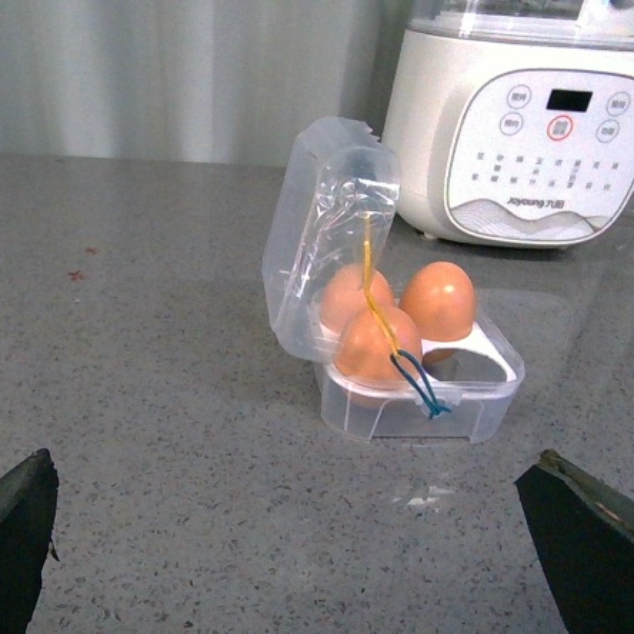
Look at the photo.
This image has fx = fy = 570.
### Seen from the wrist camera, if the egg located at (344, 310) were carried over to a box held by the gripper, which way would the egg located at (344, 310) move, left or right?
Left.

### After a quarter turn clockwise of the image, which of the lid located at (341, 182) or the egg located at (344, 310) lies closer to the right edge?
The lid.

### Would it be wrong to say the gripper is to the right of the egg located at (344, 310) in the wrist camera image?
Yes.

